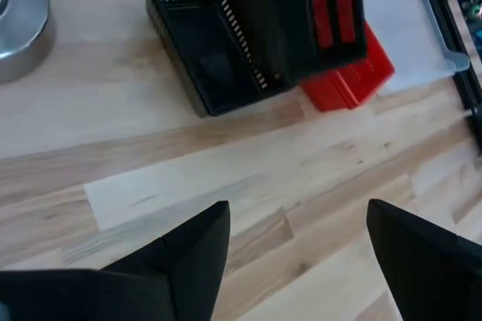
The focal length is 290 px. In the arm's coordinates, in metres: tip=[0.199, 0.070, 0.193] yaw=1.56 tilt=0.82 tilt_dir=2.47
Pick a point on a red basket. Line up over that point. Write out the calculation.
Red basket: at (339, 89)
Spot straight below the gripper: (166, 230)
Gap right in the image ≈ 0.175 m
Gap up in the image ≈ 0.172 m
Image right, in the arm's axes = (cos(yaw), sin(yaw)) = (cos(1.56), sin(1.56)) = (0.011, 1.000)
Image up, in the arm's axes = (-sin(yaw), cos(yaw)) = (-1.000, 0.011)
Move = gap right * image right + gap up * image up = 0.175 * (0.011, 1.000) + 0.172 * (-1.000, 0.011) = (-0.170, 0.177) m
New position = tip + move = (0.199, 0.070) + (-0.170, 0.177) = (0.029, 0.247) m
Length of the move = sqrt((-0.170)^2 + 0.177^2) = 0.245 m
Lined up before moving (within 0.02 m)? 0.245 >= 0.02, so no
